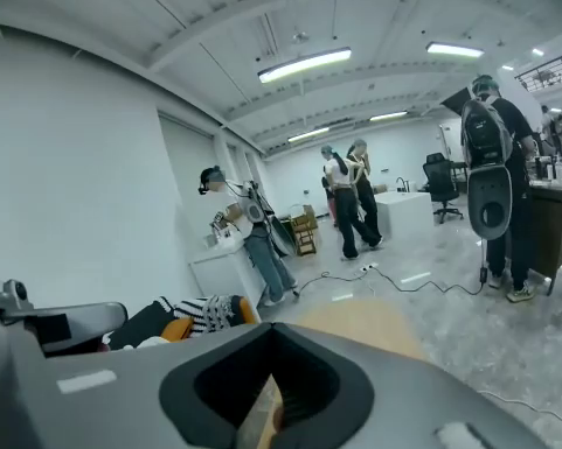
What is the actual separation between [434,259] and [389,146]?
376.0cm

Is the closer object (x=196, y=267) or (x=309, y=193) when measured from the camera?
(x=196, y=267)

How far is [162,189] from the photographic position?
1354mm

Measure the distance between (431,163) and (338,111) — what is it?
237.4cm

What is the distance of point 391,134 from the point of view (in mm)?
4024

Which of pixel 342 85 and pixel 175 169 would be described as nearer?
pixel 175 169

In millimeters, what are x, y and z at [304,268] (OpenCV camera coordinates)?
(323, 606, 2356)

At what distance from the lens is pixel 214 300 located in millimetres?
986

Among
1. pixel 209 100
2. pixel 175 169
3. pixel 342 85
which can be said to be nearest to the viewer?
pixel 175 169

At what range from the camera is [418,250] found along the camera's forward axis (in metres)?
1.771

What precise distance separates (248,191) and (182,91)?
1.645 m

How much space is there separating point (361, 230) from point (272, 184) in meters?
3.243

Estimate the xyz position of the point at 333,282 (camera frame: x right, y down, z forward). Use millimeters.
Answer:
(568, 622, 1795)

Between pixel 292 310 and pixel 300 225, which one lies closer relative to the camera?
pixel 292 310

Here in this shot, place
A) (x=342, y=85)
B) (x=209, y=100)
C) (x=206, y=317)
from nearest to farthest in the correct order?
(x=206, y=317) → (x=209, y=100) → (x=342, y=85)

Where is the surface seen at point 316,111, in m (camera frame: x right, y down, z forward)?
(0.799, -2.578, 3.655)

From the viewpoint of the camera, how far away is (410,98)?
3.177 meters

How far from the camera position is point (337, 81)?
2.397 meters

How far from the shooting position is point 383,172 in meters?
4.224

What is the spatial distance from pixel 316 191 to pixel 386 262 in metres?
3.280

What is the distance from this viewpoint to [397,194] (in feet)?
8.767

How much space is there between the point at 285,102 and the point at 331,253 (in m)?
2.623

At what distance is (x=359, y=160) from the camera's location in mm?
2272
